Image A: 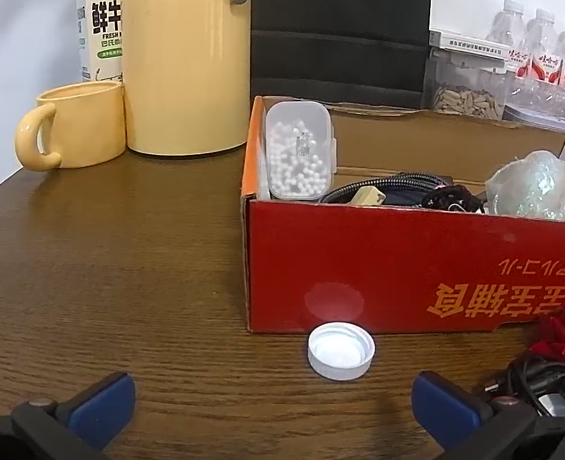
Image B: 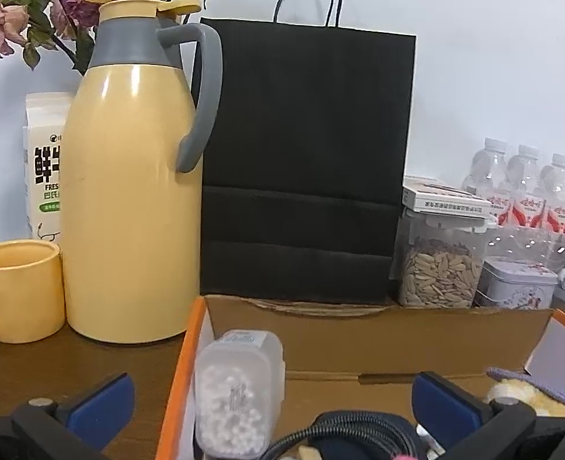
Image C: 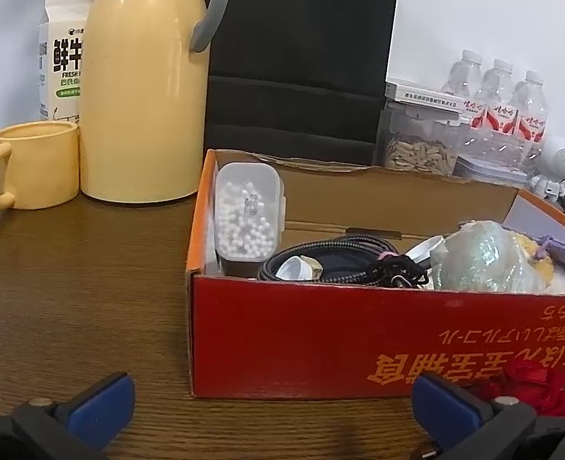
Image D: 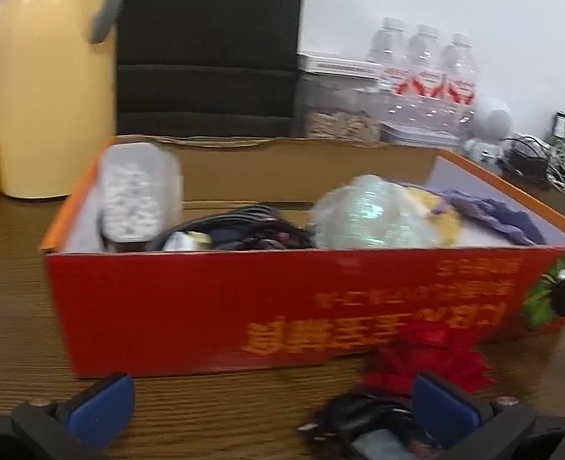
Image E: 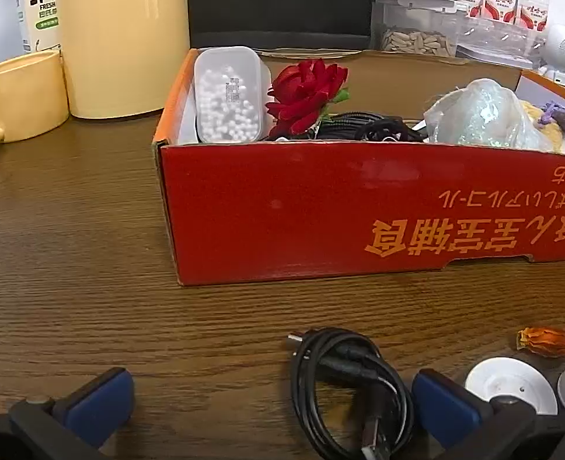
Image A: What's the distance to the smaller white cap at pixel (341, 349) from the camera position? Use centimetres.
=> 18.8 centimetres
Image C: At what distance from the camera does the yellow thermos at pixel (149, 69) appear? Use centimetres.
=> 38.6 centimetres
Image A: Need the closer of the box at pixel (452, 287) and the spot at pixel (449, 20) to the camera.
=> The box at pixel (452, 287)
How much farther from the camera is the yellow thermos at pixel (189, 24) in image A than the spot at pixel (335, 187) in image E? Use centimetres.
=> 20.5 centimetres
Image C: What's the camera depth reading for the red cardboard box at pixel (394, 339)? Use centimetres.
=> 19.5 centimetres
